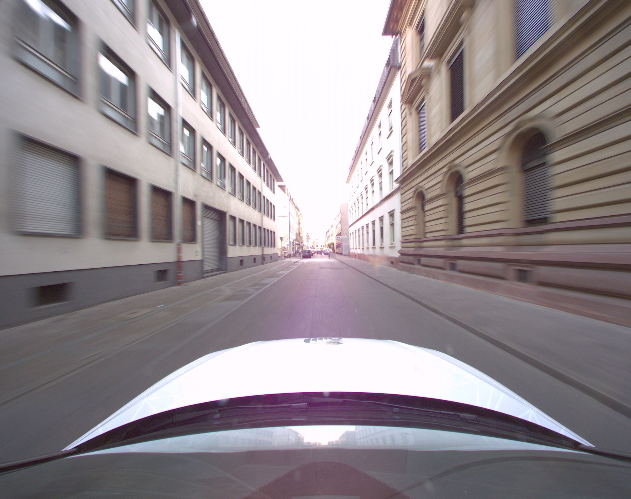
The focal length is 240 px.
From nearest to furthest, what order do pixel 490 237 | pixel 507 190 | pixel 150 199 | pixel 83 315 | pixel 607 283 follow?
pixel 607 283, pixel 83 315, pixel 507 190, pixel 490 237, pixel 150 199

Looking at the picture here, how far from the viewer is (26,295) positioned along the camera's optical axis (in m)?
4.83

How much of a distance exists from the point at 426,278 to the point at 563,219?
5.89 m

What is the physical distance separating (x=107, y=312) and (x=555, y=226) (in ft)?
35.4

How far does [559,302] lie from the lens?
16.7 ft

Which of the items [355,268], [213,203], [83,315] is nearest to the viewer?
[83,315]

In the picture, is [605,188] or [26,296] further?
[26,296]

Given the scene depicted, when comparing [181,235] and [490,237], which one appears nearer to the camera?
[490,237]

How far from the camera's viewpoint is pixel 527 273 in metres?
6.13

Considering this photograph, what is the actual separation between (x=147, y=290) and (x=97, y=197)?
3.32m

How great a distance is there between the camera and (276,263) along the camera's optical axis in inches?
1139

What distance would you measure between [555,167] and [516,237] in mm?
2110

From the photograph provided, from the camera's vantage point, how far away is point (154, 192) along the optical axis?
8.89 metres

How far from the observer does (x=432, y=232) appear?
1143 centimetres

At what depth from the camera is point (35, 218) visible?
5157mm

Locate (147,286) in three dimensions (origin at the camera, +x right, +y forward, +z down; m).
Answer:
(-5.99, 8.19, 1.31)

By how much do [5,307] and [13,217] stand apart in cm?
172

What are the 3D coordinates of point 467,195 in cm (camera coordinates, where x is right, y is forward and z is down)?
(536, 858, -190)

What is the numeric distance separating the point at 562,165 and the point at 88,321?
36.3 feet

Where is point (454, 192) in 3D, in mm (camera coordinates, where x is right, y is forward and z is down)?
(5789, 10146, -2366)

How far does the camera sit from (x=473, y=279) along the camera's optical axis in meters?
8.03

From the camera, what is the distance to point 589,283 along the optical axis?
4.56 meters

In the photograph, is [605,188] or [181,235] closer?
[605,188]
